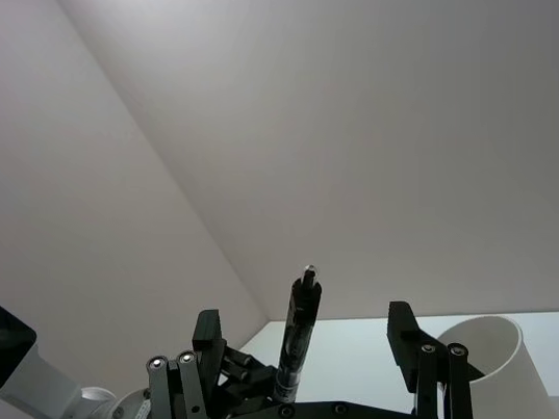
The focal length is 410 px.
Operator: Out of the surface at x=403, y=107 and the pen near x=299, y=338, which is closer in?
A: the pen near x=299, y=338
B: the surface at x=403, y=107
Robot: A
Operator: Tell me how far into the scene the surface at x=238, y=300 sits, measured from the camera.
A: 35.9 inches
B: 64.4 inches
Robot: A
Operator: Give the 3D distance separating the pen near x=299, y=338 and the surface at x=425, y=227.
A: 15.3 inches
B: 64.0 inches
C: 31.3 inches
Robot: A
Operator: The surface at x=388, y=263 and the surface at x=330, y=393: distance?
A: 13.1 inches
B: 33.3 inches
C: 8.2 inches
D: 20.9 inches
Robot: C
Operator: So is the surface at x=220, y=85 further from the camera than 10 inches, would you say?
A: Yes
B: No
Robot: A
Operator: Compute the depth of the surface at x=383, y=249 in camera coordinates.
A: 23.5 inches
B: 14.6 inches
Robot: A
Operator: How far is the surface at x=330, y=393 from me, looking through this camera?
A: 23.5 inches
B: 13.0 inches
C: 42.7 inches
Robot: A
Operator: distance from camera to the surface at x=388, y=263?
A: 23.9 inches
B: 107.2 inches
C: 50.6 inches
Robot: A
